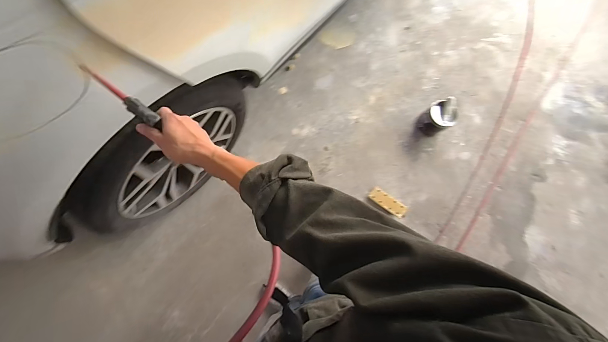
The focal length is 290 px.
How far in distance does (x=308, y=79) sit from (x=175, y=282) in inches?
49.35

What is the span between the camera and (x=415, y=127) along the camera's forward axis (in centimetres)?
157.9

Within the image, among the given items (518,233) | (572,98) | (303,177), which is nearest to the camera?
(303,177)

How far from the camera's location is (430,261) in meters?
0.26

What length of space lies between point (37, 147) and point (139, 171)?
0.35m

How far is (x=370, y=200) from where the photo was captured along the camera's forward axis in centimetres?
153.4

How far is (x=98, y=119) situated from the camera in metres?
0.62

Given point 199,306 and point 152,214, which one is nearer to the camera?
point 152,214

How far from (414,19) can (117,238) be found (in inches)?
80.98

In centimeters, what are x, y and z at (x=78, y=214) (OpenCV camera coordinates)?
(-67.1, 12.9, 85.6)

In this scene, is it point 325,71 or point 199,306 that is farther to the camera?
point 325,71

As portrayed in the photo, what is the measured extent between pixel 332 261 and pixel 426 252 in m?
0.10

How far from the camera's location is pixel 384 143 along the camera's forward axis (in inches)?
64.44

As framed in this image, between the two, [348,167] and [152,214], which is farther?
[348,167]

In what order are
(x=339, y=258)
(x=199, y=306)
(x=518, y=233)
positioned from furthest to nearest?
1. (x=518, y=233)
2. (x=199, y=306)
3. (x=339, y=258)

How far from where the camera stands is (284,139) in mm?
1538

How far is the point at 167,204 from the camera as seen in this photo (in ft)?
4.17

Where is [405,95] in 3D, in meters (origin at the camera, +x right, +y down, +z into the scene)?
(0.586, -0.438, 1.668)

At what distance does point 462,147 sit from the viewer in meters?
1.63

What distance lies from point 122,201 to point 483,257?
1666 millimetres

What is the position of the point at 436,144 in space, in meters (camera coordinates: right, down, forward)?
(0.754, -0.149, 1.644)

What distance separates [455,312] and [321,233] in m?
0.15

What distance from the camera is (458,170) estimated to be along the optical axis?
1.60m
